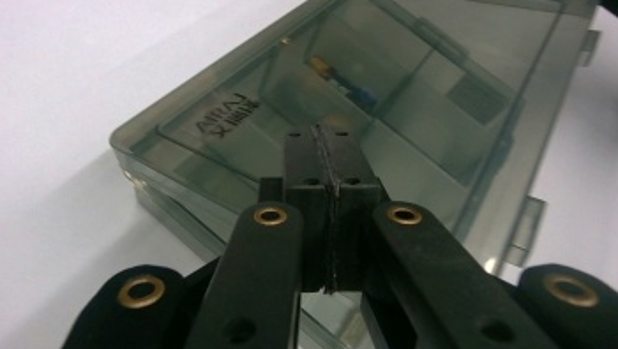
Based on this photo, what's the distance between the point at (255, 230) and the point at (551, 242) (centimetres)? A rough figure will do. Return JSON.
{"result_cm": 25}

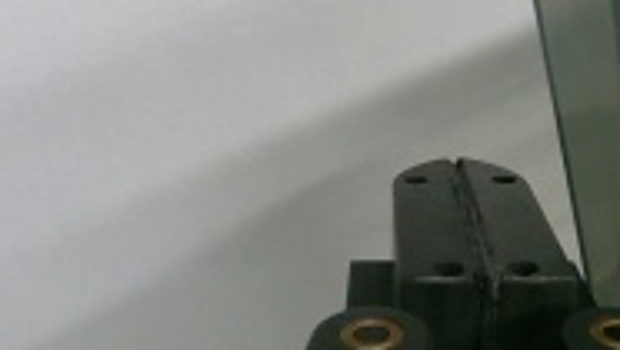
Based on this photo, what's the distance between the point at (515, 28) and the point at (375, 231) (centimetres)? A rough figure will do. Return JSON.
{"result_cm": 5}

